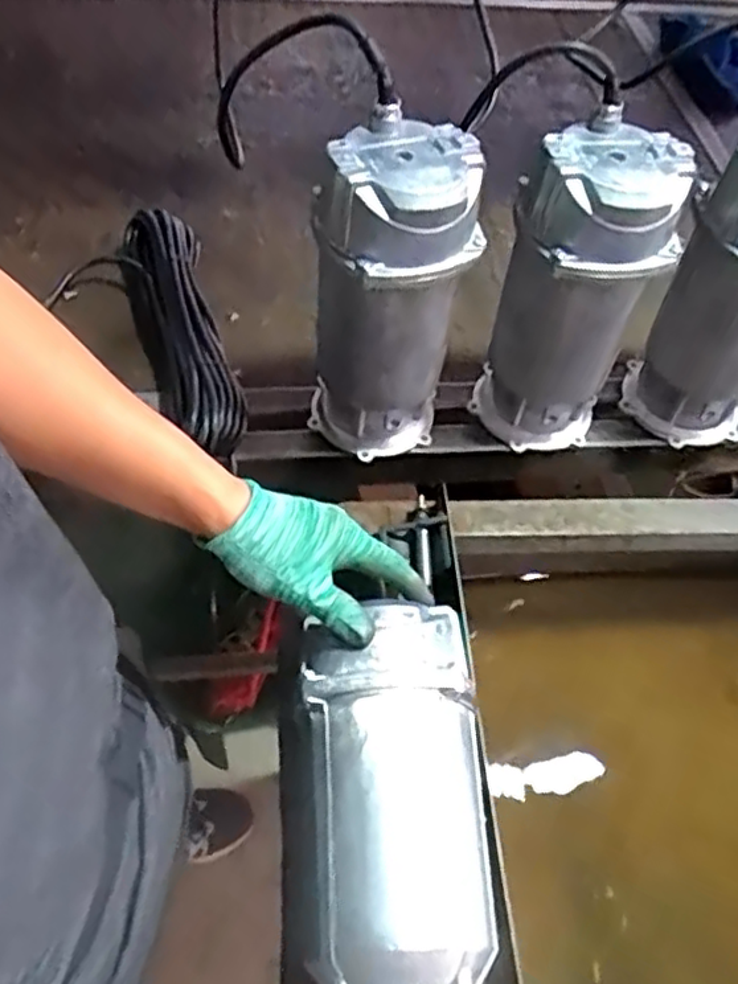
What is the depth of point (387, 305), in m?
0.655
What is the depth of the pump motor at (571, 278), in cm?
73.4
